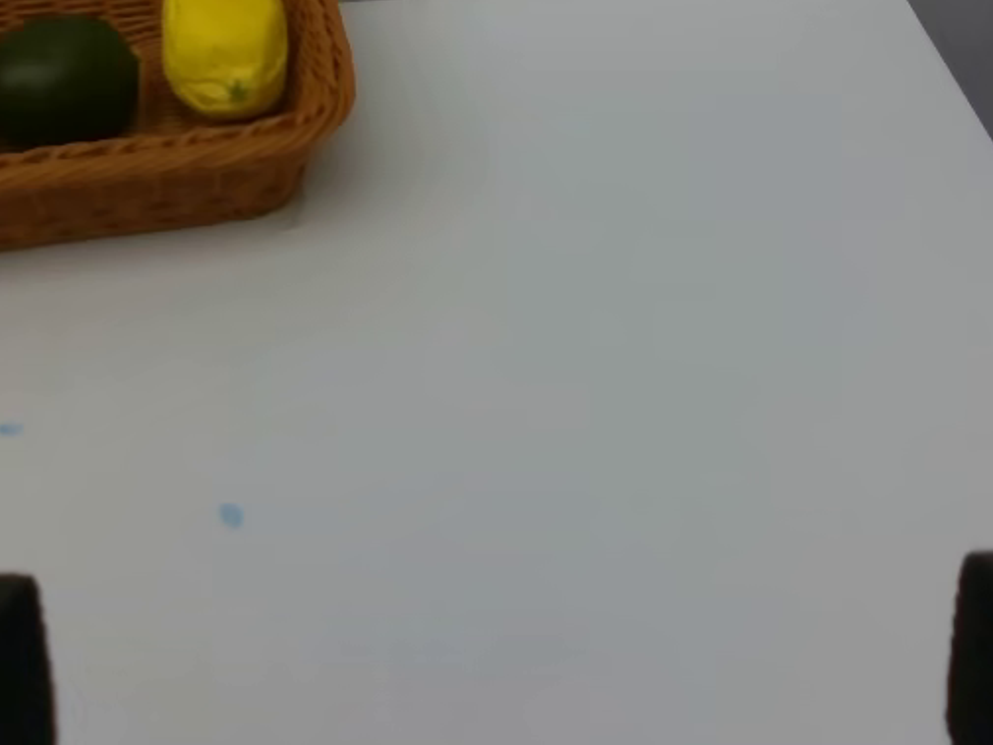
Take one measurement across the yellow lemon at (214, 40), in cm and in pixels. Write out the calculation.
True size ≈ 5.6 cm
Edge pixels: (164, 40), (288, 40)
Size in pixels = 288 - 164 = 124 px
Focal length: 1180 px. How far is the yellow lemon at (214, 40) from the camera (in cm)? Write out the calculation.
Distance from the camera = focal length × true size / size in pixels = 1180 × 5.6 / 124 = 53.3 cm
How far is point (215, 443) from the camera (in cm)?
47.1
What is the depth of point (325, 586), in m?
0.43
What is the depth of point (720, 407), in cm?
47.7
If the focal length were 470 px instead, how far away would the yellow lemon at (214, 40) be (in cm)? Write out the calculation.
Distance from the camera = focal length × true size / size in pixels = 470 × 5.6 / 124 = 21.2 cm
